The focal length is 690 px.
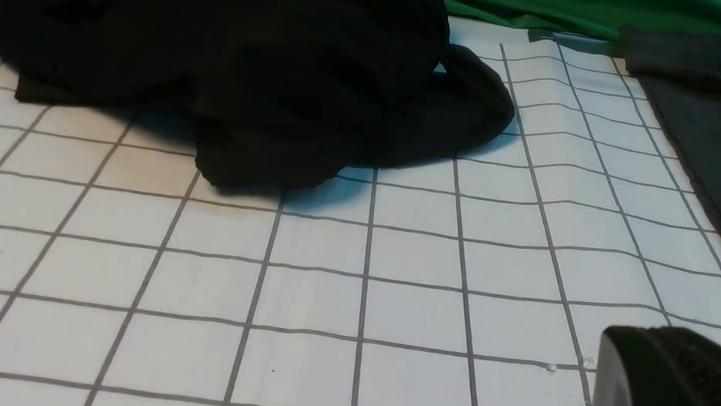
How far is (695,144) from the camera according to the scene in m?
0.470

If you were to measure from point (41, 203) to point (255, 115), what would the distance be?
0.374 ft

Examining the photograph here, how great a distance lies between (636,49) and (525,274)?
0.985 ft

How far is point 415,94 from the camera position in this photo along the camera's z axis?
1.423 feet

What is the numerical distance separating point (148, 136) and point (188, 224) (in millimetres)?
85

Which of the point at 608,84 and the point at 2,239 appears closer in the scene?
the point at 2,239

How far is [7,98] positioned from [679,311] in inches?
15.55

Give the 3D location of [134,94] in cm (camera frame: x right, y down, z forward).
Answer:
(-12.3, -5.9, 38.6)

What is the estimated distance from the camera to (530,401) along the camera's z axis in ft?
0.928

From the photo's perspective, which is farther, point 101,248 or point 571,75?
point 571,75

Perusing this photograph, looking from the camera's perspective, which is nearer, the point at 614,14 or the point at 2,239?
the point at 2,239

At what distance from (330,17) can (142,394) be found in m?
0.201

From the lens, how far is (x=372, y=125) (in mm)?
388

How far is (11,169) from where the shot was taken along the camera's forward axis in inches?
14.57

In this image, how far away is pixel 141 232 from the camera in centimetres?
34.0

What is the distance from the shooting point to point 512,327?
31.5cm

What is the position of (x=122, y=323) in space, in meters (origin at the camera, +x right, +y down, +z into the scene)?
(-0.098, 0.050, 0.294)

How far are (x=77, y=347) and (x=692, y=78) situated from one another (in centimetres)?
47.6

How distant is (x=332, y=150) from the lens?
0.363 m

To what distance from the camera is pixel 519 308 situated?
1.070 ft

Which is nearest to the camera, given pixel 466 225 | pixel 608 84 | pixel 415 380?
pixel 415 380

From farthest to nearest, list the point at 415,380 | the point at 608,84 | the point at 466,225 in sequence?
the point at 608,84 > the point at 466,225 > the point at 415,380

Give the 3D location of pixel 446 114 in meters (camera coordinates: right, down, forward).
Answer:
(0.054, -0.056, 0.433)
